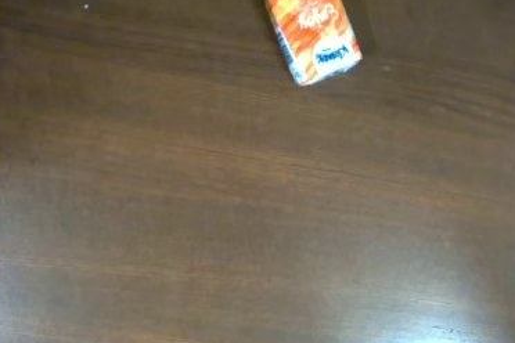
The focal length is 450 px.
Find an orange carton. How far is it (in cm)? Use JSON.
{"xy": [306, 8], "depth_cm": 34.0}
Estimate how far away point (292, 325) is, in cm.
40.1
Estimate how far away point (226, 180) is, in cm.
37.5
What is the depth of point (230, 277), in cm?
38.7
